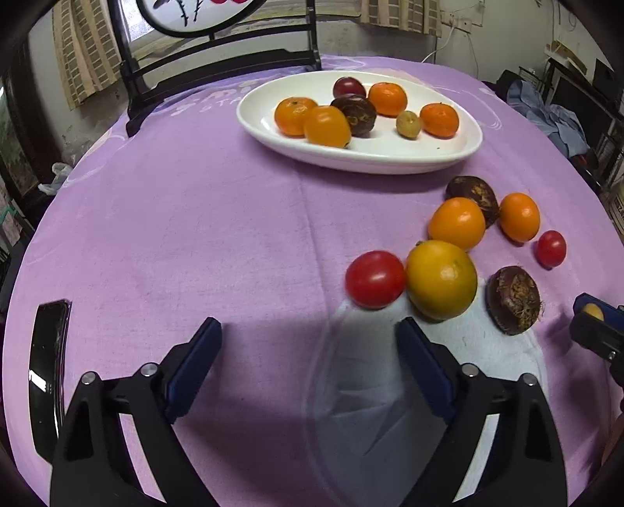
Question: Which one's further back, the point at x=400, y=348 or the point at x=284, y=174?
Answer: the point at x=284, y=174

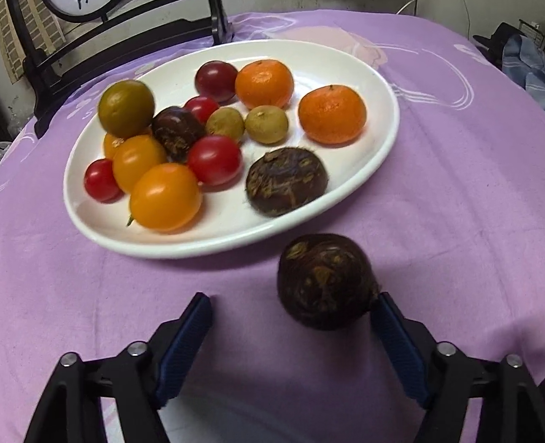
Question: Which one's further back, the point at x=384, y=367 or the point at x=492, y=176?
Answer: the point at x=492, y=176

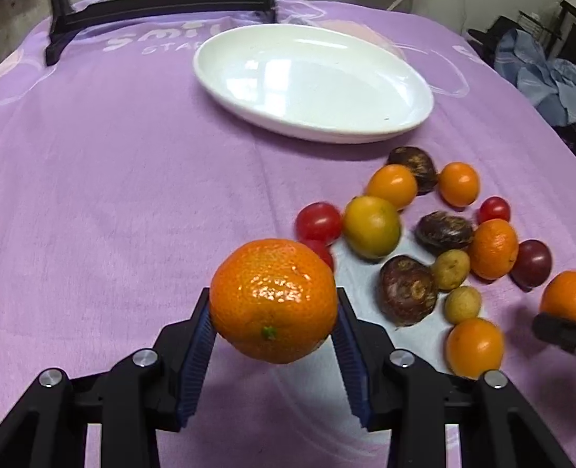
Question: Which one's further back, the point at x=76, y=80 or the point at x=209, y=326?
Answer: the point at x=76, y=80

